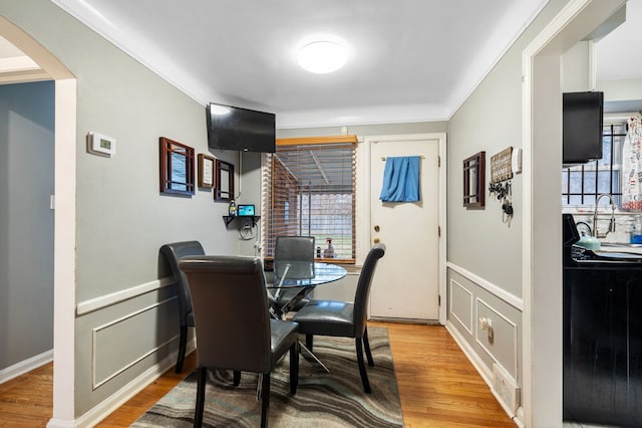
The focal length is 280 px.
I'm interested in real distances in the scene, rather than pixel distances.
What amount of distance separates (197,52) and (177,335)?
2.28 m

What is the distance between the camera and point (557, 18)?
1316mm

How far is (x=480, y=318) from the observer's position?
2.20m

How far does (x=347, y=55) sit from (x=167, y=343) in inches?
105

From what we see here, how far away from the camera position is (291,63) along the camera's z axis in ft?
7.50

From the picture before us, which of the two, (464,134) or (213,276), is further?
(464,134)

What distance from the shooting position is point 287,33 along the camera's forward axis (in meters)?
1.89

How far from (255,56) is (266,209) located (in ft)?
5.74

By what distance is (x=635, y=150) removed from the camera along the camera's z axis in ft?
9.32

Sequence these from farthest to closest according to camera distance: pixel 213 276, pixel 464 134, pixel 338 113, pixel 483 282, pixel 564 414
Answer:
pixel 338 113, pixel 464 134, pixel 483 282, pixel 564 414, pixel 213 276

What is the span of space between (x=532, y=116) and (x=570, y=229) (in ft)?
2.19

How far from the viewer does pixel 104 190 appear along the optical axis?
174 cm

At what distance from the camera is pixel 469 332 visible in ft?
8.06

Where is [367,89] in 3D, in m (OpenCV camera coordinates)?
(0.46, -1.23, 2.78)

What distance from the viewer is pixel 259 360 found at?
57.3 inches

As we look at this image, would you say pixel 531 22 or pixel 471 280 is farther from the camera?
pixel 471 280

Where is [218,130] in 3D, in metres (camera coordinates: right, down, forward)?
(-1.04, -0.85, 2.85)

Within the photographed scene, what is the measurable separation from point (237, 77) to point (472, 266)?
8.73 feet

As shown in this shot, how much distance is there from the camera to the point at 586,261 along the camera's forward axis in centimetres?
158

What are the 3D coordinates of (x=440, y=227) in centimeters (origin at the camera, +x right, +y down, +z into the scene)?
(136, 15, 319)

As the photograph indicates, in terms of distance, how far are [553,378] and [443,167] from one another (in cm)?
220

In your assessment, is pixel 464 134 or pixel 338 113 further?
pixel 338 113

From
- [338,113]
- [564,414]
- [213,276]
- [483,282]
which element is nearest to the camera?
[213,276]
